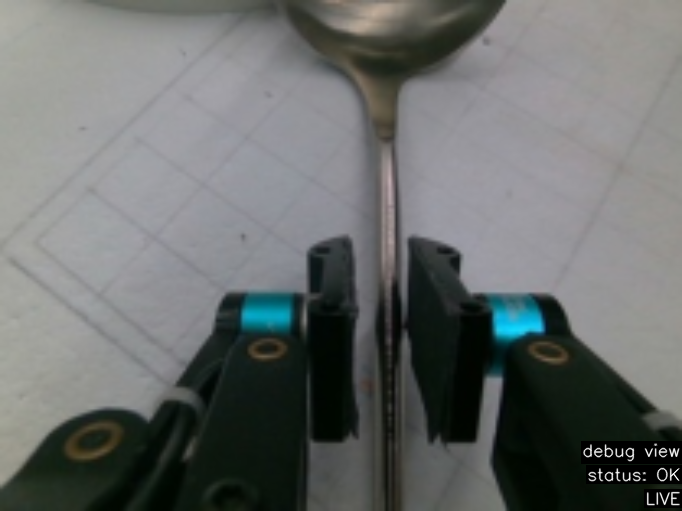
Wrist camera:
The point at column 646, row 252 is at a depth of 13.0cm.
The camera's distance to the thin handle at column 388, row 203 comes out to 12.8cm.
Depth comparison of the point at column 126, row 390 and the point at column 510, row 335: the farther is the point at column 126, row 390.
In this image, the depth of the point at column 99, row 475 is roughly 4.8cm.
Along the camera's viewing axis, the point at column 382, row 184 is 13.0cm out.
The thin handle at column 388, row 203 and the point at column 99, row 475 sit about 9.7cm from each other.
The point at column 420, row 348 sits 8.6cm from the camera.
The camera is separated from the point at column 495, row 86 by 14.7cm.
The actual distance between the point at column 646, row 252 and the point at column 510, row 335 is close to 8.3cm.
